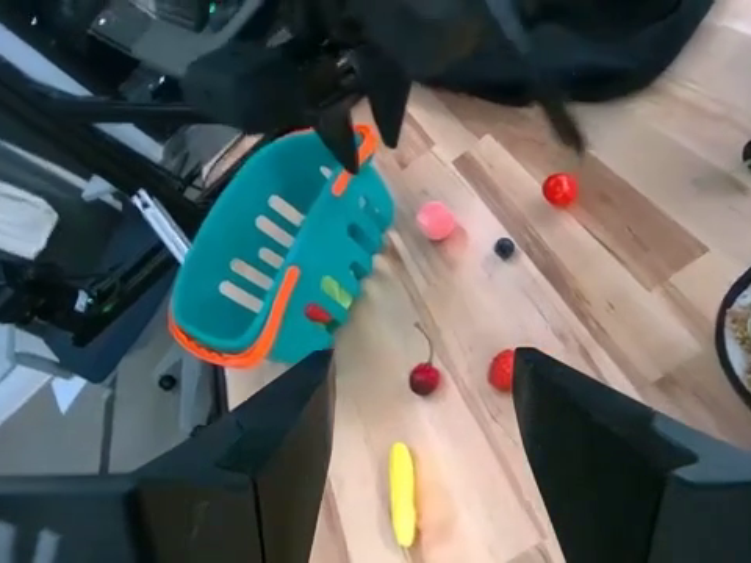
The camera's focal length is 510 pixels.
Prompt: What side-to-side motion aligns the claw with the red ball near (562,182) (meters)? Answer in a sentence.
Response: The lateral shift required before the jaws line up with the red ball near (562,182) is 0.124 metres right.

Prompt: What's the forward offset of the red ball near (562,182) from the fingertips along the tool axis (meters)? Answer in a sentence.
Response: The remaining forward travel before the fingers are even with the red ball near (562,182) is 0.286 metres.

